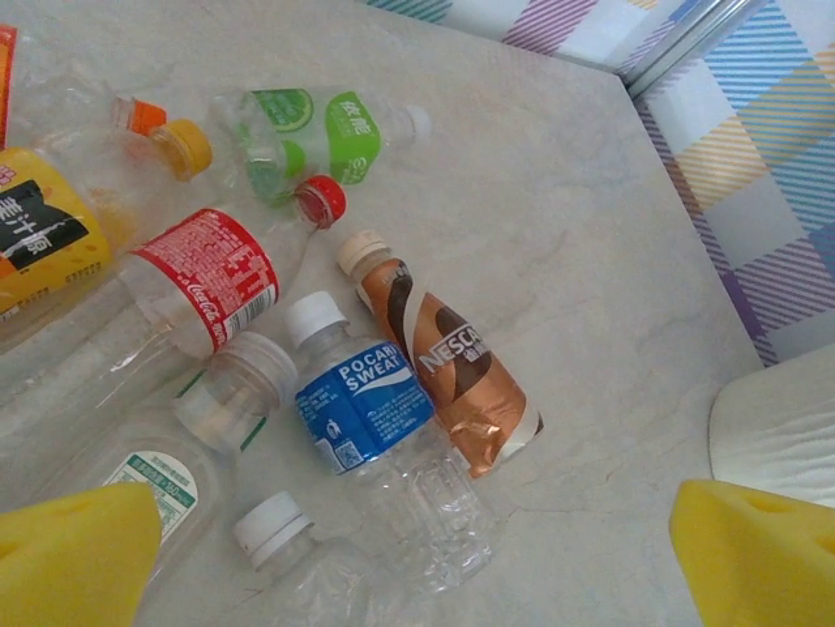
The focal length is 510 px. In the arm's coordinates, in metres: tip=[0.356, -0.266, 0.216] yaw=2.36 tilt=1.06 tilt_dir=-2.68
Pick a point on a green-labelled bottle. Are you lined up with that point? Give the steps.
Green-labelled bottle: at (320, 137)
Spot straight below the gripper: (209, 569)
Error right in the picture ≈ 0.011 m
Error up in the picture ≈ 0.228 m
Picture right, in the arm's axes = (cos(yaw), sin(yaw)) = (cos(2.36), sin(2.36)) = (-0.710, 0.704)
Picture up, in the arm's axes = (-sin(yaw), cos(yaw)) = (-0.704, -0.710)
Move = error right × picture right + error up × picture up = 0.011 × (-0.710, 0.704) + 0.228 × (-0.704, -0.710) = (-0.168, -0.154) m
New position = tip + move = (0.356, -0.266) + (-0.168, -0.154) = (0.188, -0.420) m
Length of the move = √((-0.168)² + (-0.154)²) = 0.228 m
Lined up (within 0.02 m)? 0.228 ≥ 0.02, so no
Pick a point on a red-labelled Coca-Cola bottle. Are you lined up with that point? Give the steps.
Red-labelled Coca-Cola bottle: at (210, 280)
Spot straight below the gripper: (209, 569)
Error right in the picture ≈ -0.031 m
Error up in the picture ≈ 0.115 m
Picture right, in the arm's axes = (cos(yaw), sin(yaw)) = (cos(2.36), sin(2.36)) = (-0.710, 0.704)
Picture up, in the arm's axes = (-sin(yaw), cos(yaw)) = (-0.704, -0.710)
Move = error right × picture right + error up × picture up = -0.031 × (-0.710, 0.704) + 0.115 × (-0.704, -0.710) = (-0.059, -0.103) m
New position = tip + move = (0.356, -0.266) + (-0.059, -0.103) = (0.297, -0.369) m
Length of the move = √((-0.059)² + (-0.103)²) = 0.119 m
Lined up (within 0.02 m)? 0.119 ≥ 0.02, so no
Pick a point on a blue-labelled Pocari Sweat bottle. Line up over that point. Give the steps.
Blue-labelled Pocari Sweat bottle: at (363, 409)
Spot straight below the gripper: (209, 569)
Error right in the picture ≈ 0.048 m
Error up in the picture ≈ 0.067 m
Picture right, in the arm's axes = (cos(yaw), sin(yaw)) = (cos(2.36), sin(2.36)) = (-0.710, 0.704)
Picture up, in the arm's axes = (-sin(yaw), cos(yaw)) = (-0.704, -0.710)
Move = error right × picture right + error up × picture up = 0.048 × (-0.710, 0.704) + 0.067 × (-0.704, -0.710) = (-0.081, -0.014) m
New position = tip + move = (0.356, -0.266) + (-0.081, -0.014) = (0.275, -0.280) m
Length of the move = √((-0.081)² + (-0.014)²) = 0.082 m
Already lined up (within 0.02 m)? 0.082 ≥ 0.02, so no
